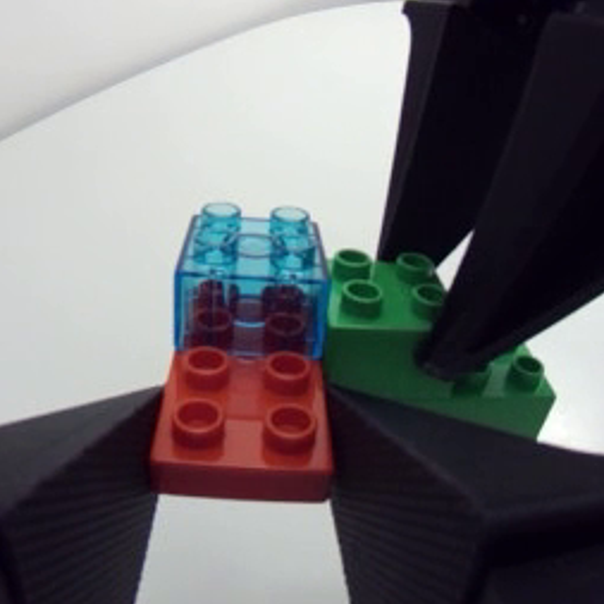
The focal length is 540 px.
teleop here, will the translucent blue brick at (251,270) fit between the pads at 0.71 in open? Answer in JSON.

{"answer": false}

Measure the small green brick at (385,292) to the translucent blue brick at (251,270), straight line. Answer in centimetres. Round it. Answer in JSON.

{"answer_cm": 3}

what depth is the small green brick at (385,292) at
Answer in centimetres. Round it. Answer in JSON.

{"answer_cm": 12}

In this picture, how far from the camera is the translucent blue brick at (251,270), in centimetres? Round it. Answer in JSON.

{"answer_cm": 11}

